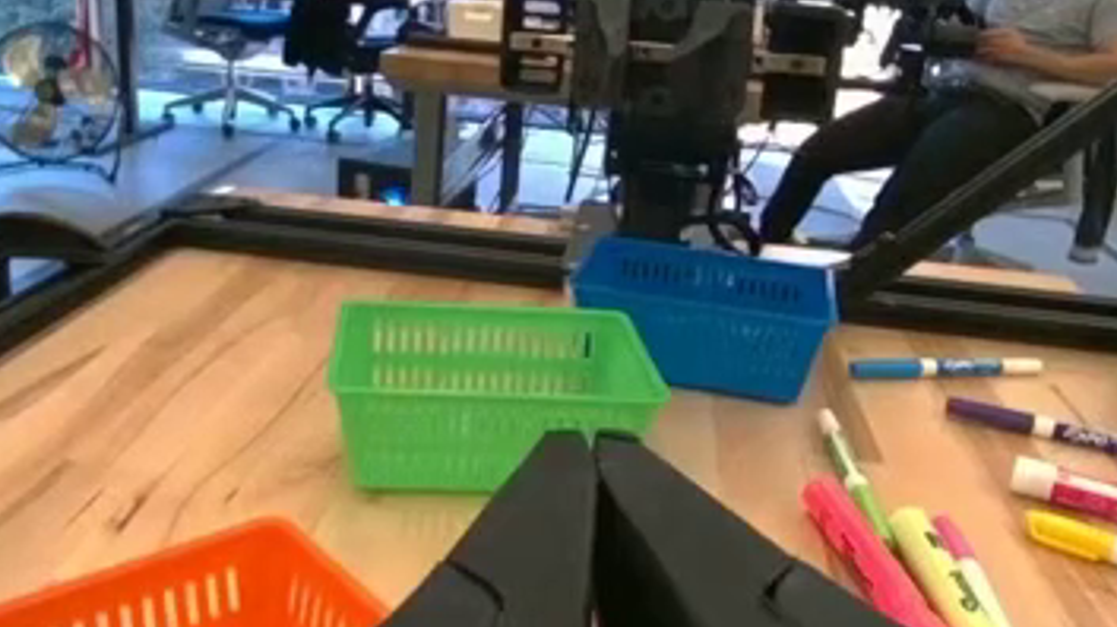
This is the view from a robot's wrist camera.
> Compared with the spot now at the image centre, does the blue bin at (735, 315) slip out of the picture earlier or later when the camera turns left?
earlier
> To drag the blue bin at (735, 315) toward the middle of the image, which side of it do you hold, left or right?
left
